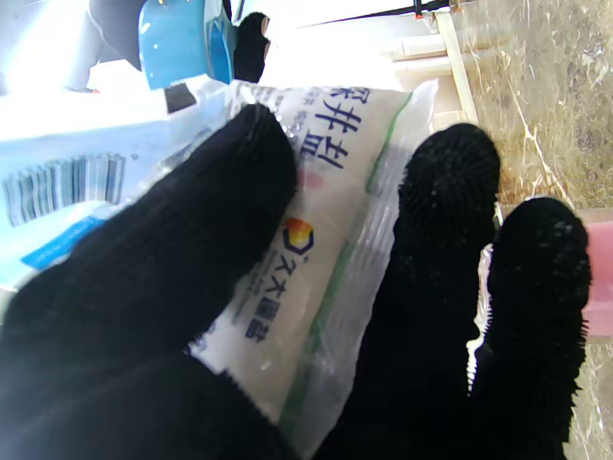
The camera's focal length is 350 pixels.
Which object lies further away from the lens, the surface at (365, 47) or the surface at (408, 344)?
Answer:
The surface at (365, 47)
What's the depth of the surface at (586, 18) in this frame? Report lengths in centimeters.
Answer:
About 29.4 centimeters
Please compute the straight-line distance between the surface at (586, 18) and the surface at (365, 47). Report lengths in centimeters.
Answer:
About 83.9 centimeters
